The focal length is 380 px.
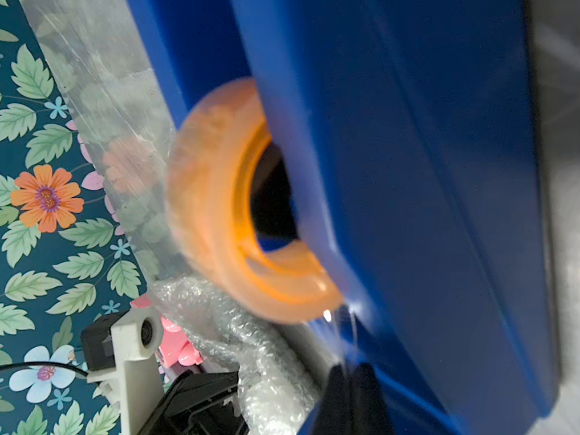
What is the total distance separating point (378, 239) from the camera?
64mm

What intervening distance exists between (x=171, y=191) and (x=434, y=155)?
0.157 feet

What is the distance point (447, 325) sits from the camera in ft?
0.260

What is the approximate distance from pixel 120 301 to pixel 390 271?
2.647 feet

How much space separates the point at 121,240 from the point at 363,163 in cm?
78.0

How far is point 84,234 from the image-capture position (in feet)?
2.403

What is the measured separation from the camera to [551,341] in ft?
0.359

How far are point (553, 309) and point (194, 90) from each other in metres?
0.112

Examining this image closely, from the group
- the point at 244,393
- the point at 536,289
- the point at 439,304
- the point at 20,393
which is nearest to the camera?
the point at 439,304

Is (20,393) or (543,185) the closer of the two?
(543,185)

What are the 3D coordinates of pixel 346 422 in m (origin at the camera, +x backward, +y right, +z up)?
(-0.078, 0.012, -0.036)

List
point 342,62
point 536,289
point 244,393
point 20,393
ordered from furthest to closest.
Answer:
1. point 20,393
2. point 244,393
3. point 536,289
4. point 342,62

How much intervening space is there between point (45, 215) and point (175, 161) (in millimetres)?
737

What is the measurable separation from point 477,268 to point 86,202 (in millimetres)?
758

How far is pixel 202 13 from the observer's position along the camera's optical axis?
0.077 metres

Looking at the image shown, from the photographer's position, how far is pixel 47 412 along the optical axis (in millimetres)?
759

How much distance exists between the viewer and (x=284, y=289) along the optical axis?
0.071 m

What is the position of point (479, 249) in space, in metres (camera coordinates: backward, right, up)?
(-0.080, 0.041, -0.006)

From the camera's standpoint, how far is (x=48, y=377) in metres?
0.749

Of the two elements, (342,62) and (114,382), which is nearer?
(342,62)

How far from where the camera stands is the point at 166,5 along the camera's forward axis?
0.074m

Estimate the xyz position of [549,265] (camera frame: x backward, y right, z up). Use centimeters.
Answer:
(-10.2, 7.3, -1.2)

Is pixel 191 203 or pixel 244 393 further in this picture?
pixel 244 393
